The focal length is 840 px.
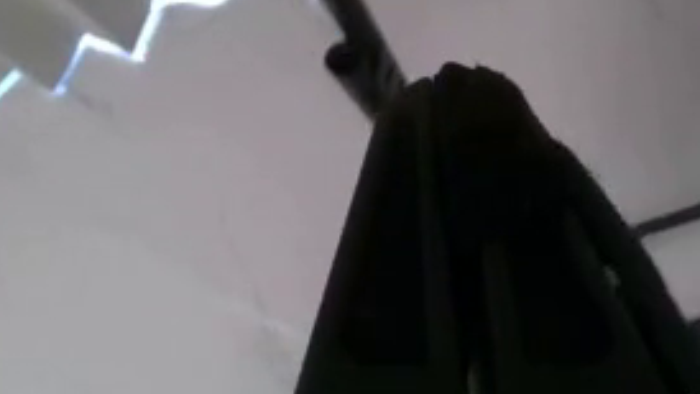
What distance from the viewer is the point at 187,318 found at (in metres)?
1.302

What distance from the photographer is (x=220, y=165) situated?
4.465 feet

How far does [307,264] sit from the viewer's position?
4.140ft

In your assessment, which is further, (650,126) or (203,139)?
(203,139)

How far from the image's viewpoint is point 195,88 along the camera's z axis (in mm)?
1418

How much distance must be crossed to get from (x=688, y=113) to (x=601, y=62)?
14.4 centimetres

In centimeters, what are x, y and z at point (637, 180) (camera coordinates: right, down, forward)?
(39.6, -2.3, 114.4)

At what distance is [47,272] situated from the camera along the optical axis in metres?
1.405

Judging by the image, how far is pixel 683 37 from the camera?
3.873 ft

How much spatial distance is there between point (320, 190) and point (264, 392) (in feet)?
1.006

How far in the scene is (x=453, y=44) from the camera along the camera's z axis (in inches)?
50.75

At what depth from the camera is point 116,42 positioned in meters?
1.480

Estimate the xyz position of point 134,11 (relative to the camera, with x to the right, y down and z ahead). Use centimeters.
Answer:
(-38.2, -32.9, 146.5)

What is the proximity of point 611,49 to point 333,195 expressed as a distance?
1.537 feet

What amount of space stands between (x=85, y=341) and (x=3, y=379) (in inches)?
6.13

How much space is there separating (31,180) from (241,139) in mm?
396

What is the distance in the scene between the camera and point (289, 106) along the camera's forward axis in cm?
135.2

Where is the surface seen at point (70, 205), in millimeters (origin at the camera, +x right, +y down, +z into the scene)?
(-472, 13, 1428)

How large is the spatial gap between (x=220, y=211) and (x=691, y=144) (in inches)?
27.88
